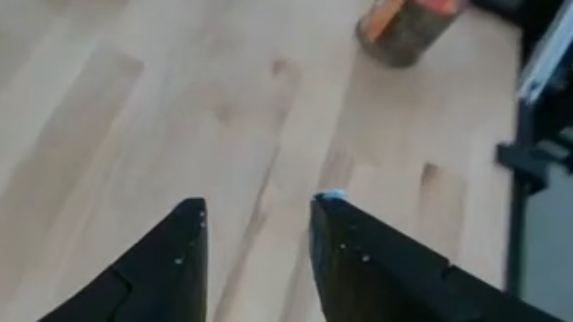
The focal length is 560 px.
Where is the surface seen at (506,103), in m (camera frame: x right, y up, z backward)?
(0.236, 0.064, -0.643)

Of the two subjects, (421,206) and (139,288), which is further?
(421,206)

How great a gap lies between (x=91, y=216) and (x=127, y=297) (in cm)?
37.9

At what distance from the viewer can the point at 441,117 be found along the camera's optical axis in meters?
0.599

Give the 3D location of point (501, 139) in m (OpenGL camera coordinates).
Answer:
(0.220, 0.024, -0.615)

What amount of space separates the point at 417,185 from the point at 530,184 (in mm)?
134

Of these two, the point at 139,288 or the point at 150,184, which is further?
the point at 150,184

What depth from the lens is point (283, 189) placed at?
0.494m

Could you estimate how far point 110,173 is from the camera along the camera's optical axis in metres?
0.441

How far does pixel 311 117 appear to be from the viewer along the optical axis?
0.539 m

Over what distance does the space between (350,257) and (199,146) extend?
40.5 centimetres

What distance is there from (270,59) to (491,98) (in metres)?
0.254

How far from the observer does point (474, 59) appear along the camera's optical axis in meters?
0.659

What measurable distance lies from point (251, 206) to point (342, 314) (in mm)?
383

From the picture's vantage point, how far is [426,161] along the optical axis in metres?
0.565

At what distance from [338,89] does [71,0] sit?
277 millimetres

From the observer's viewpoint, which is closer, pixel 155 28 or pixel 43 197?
pixel 43 197

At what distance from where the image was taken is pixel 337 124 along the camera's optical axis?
0.547 meters

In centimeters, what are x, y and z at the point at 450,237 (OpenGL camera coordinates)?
(14.5, -6.8, -53.6)

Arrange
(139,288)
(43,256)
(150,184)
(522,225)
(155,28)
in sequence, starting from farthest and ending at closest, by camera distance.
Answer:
(522,225), (155,28), (150,184), (43,256), (139,288)

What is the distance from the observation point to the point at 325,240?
99 millimetres

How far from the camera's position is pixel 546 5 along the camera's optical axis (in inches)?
26.94

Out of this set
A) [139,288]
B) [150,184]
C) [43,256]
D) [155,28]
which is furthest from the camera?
[155,28]
